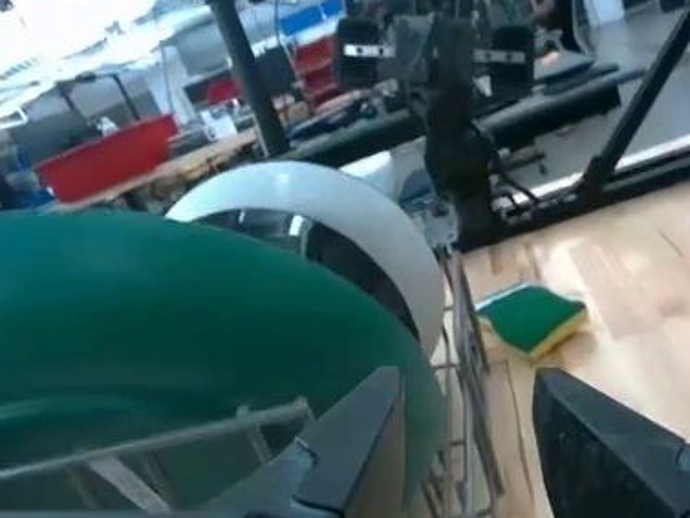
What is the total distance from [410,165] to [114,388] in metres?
0.716

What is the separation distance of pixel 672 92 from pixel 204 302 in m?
0.751

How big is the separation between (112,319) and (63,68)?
3.430 metres

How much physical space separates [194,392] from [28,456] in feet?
0.182

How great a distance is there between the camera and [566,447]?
8.4 cm

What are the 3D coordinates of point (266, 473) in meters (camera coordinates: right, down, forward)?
(-0.009, 0.025, 0.068)

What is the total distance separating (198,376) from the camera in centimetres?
18.3

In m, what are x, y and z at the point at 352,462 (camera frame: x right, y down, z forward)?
(0.001, 0.024, 0.069)

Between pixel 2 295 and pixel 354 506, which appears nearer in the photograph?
pixel 354 506

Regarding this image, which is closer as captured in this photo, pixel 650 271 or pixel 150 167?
pixel 650 271

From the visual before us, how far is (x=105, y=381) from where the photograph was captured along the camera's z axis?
18.1 cm

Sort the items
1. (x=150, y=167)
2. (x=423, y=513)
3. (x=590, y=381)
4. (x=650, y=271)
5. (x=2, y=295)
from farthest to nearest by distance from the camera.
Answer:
(x=150, y=167) → (x=650, y=271) → (x=590, y=381) → (x=423, y=513) → (x=2, y=295)

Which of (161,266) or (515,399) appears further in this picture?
(515,399)

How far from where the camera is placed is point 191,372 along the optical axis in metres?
0.182

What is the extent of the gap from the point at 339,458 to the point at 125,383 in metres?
0.128

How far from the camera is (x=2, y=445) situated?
0.188 meters

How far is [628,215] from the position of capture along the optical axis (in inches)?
25.90

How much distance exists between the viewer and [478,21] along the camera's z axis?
1.877ft

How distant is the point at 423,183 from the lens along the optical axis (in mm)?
853

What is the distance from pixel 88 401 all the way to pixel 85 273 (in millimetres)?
38

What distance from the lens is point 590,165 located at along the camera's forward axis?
702mm

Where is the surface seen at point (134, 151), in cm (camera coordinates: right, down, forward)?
(-88.7, -45.7, 267.9)

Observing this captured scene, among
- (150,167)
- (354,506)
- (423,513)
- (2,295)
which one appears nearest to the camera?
(354,506)
